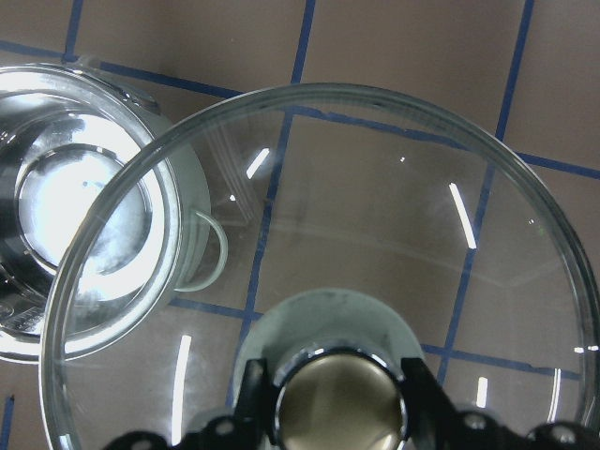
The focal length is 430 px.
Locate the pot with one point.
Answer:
[84, 206]

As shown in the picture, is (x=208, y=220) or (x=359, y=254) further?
(x=359, y=254)

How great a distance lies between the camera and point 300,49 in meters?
0.47

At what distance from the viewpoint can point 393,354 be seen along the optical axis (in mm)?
153

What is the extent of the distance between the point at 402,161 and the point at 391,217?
0.06 metres

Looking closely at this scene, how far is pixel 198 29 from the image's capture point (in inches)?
18.12

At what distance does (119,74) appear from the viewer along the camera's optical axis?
46.1cm

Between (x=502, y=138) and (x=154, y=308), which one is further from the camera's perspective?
(x=502, y=138)

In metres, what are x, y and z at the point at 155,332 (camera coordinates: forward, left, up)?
(0.489, 0.170, -0.125)

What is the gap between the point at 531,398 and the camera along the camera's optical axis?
0.51m

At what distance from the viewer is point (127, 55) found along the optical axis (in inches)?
18.10

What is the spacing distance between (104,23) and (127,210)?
0.666ft

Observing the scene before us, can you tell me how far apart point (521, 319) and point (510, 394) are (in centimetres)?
9.1

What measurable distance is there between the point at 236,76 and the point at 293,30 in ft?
0.26

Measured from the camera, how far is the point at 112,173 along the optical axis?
0.43 meters

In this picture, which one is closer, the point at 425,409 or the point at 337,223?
the point at 425,409

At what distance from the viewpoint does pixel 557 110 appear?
48.2cm

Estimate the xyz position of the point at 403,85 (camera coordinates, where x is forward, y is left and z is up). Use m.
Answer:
(0.474, -0.107, 0.149)
